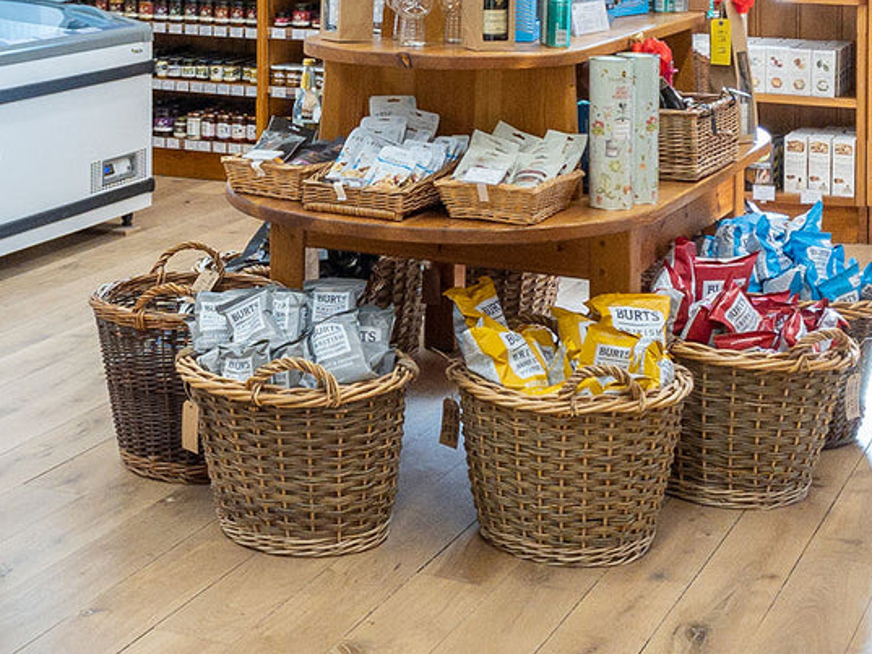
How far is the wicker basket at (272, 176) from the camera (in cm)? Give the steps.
Edge pixels: (221, 157), (321, 168)
Physical size ≈ 23.2 cm
Size in the image = √((321 − 221)² + (168 − 157)²) = 101 px
Focal length ≈ 1860 px
Distance = focal length × physical size ÷ size in the image = 1860 × 23.2 ÷ 101 = 427.2 cm
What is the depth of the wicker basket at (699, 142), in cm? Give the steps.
Edge pixels: (698, 93), (698, 180)
Physical size ≈ 21.2 cm
Size in the image = 180 − 93 = 87 px
Distance = focal length × physical size ÷ size in the image = 1860 × 21.2 ÷ 87 = 453.2 cm
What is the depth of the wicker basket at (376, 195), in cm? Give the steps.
Edge pixels: (300, 198), (438, 192)
Physical size ≈ 30.7 cm
Size in the image = √((438 − 300)² + (198 − 192)²) = 138 px
Distance = focal length × physical size ÷ size in the image = 1860 × 30.7 ÷ 138 = 413.8 cm
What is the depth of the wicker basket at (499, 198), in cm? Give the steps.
Edge pixels: (439, 194), (581, 189)
Physical size ≈ 30.8 cm
Size in the image = √((581 − 439)² + (194 − 189)²) = 142 px
Distance = focal length × physical size ÷ size in the image = 1860 × 30.8 ÷ 142 = 403.4 cm
